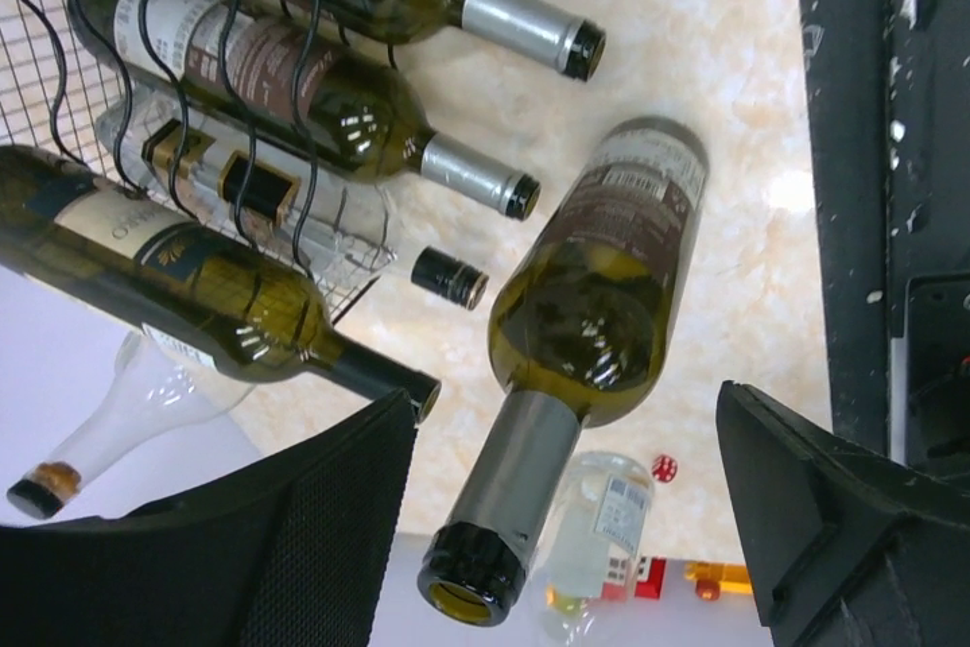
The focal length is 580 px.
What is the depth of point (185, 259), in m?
0.32
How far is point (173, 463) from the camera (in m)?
0.68
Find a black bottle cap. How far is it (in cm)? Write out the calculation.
Location: (473, 573)
Edge pixels: (427, 552), (517, 597)
Span in pixels = sqrt((517 - 427)^2 + (597 - 552)^2) = 101 px
Physical span ≈ 2.7 cm
Depth = focal length * physical span / span in pixels = 580 * 2.7 / 101 = 15.5 cm
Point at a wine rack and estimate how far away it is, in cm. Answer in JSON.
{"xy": [53, 81], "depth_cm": 47.8}
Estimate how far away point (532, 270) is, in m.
0.23
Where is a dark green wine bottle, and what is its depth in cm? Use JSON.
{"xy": [359, 108], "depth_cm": 32.9}
